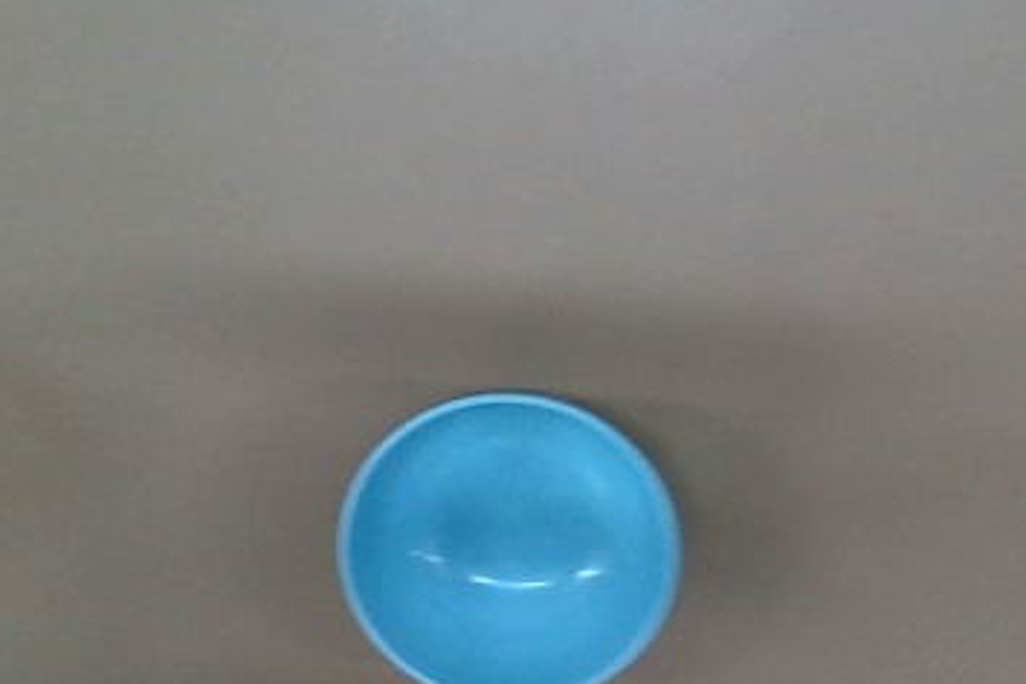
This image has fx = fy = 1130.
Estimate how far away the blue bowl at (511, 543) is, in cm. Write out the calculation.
Physical size ≈ 14.0 cm
Edges: (340, 550), (679, 550)
Size in pixels = 679 − 340 = 339 px
Distance = focal length × physical size / size in pixels = 1130 × 14.0 / 339 = 46.7 cm
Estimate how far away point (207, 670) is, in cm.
52.1
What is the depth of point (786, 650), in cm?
52.1
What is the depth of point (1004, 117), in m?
0.459
